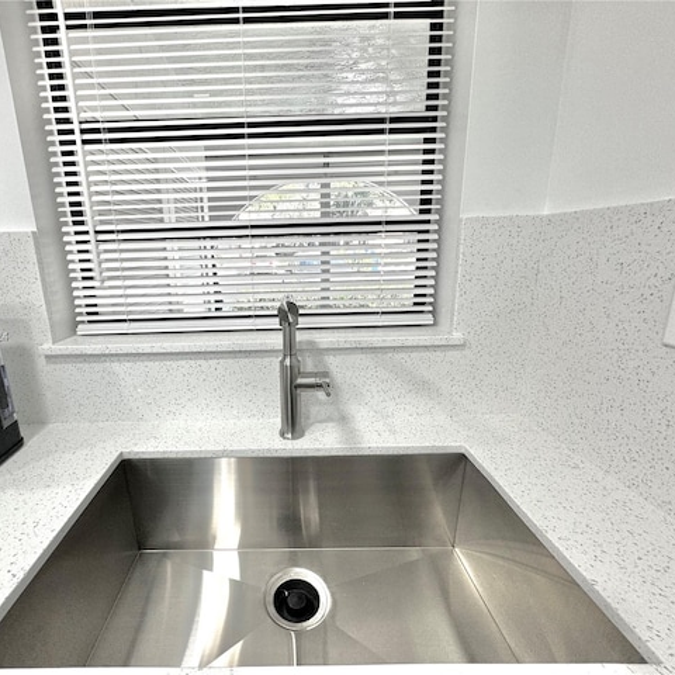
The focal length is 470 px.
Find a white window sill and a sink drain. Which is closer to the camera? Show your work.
White window sill: at (246, 341), depth ≈ 93.0 cm
Sink drain: at (297, 599), depth ≈ 76.7 cm
Comparison: 76.7 < 93.0
Closer: sink drain
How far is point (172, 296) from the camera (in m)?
0.987
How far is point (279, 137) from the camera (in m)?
0.904
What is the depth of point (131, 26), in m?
0.872
